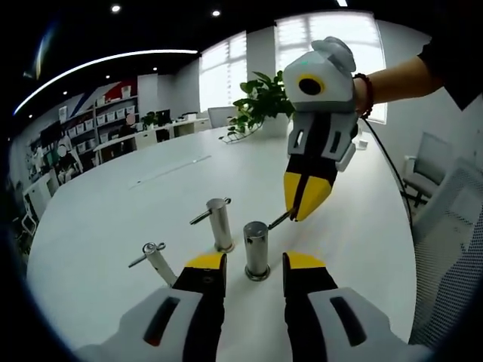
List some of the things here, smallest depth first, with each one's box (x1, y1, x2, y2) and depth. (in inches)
- green potted plant: [226, 71, 294, 138]; 27.1 in
- grey mesh chair: [208, 106, 237, 128]; 64.1 in
- green potted plant: [141, 112, 158, 129]; 103.6 in

